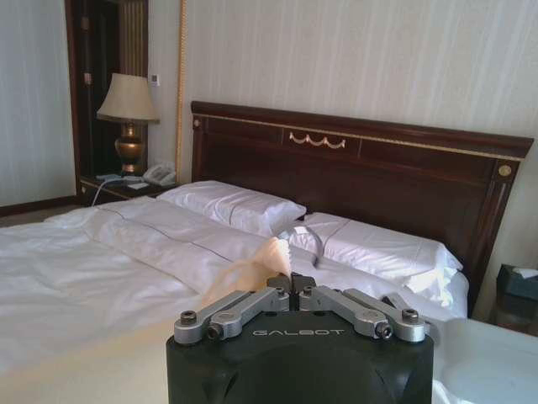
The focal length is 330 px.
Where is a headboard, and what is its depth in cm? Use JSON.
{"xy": [378, 168], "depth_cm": 172.7}
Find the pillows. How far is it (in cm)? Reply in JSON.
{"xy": [236, 206], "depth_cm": 184.1}
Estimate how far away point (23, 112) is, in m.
2.988
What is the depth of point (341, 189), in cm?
185.9
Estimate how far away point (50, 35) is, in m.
3.020
